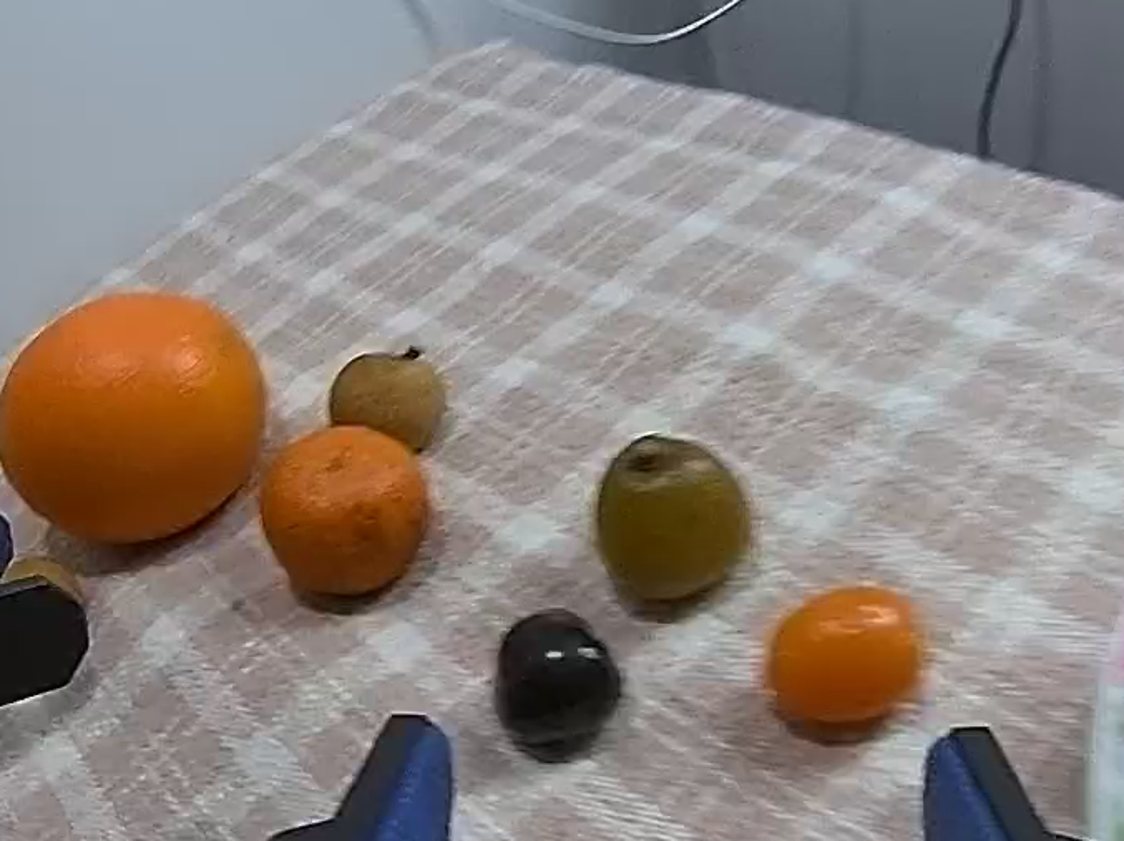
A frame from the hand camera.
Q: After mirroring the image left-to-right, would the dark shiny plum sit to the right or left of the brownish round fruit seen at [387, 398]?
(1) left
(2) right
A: (1) left
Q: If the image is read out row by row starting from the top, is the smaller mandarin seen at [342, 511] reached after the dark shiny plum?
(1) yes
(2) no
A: (2) no
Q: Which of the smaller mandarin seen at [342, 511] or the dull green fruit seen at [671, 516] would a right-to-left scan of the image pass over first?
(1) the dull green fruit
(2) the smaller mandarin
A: (1) the dull green fruit
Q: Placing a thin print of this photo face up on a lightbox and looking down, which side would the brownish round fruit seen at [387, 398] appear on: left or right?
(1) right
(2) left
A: (2) left
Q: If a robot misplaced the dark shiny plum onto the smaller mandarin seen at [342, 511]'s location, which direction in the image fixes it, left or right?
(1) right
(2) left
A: (1) right
